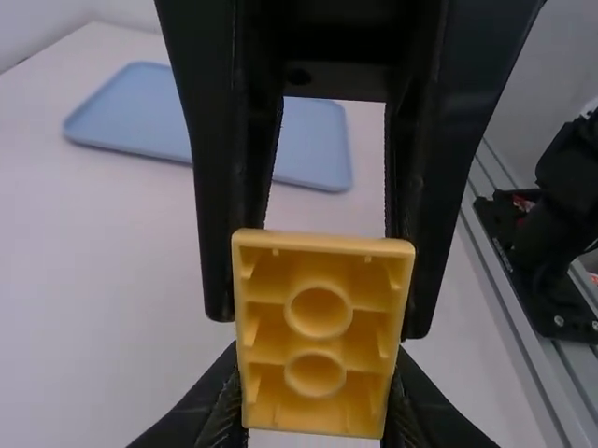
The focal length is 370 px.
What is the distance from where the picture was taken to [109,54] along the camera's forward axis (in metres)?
0.66

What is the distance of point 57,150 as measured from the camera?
436mm

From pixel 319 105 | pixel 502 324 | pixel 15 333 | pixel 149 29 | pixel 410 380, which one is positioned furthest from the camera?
pixel 149 29

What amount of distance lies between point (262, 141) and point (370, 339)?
0.06 metres

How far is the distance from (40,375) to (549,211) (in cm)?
45.5

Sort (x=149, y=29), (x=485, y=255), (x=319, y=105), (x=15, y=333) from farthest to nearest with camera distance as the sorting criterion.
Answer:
(x=149, y=29) > (x=319, y=105) > (x=485, y=255) > (x=15, y=333)

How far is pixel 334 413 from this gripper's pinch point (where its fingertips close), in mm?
16

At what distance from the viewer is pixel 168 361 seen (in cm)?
28.5

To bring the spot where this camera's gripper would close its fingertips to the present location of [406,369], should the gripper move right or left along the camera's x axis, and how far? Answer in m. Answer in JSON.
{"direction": "right", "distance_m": 0.020}

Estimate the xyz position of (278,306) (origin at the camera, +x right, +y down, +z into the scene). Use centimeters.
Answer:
(-0.6, 1.6, 7.4)

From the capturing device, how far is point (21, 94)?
1.651ft

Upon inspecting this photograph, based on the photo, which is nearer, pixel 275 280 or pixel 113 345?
pixel 275 280

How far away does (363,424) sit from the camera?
0.08m

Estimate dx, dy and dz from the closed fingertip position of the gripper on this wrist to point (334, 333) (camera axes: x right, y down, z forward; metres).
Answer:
(0.005, -0.013, -0.023)

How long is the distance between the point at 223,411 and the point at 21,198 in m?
0.42

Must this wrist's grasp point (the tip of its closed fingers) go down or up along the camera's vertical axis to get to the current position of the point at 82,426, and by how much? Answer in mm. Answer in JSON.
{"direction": "down", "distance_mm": 99}

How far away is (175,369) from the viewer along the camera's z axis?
0.28 metres

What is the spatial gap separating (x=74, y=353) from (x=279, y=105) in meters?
0.27

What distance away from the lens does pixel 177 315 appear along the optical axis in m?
0.32

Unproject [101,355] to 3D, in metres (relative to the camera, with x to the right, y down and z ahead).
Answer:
(-0.158, 0.098, 0.277)

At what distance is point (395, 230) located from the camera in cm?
7.9

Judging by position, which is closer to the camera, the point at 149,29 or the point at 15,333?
the point at 15,333

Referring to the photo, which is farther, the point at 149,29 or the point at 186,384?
the point at 149,29

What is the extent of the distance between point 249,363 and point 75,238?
346 mm

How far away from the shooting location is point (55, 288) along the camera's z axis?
307mm

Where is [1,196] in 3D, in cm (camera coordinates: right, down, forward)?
(-31.0, -3.2, 36.6)

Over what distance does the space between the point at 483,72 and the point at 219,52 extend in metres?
0.04
